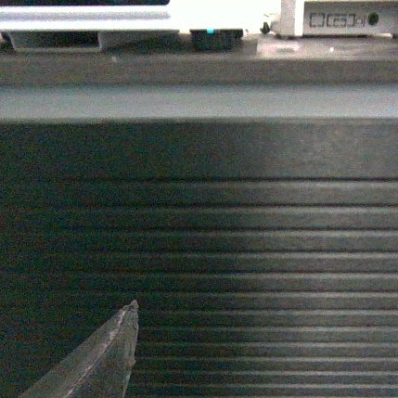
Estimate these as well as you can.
Compared with the fingertips, the scale seen at 69,22 sits off to the side by 0.147 m left.
The scale seen at 69,22 lies ahead of the gripper tips, along the gripper axis, by 0.233 m.
In the tool frame, the up-or-down offset from the tool line to the scale seen at 69,22 is 0.064 m up.
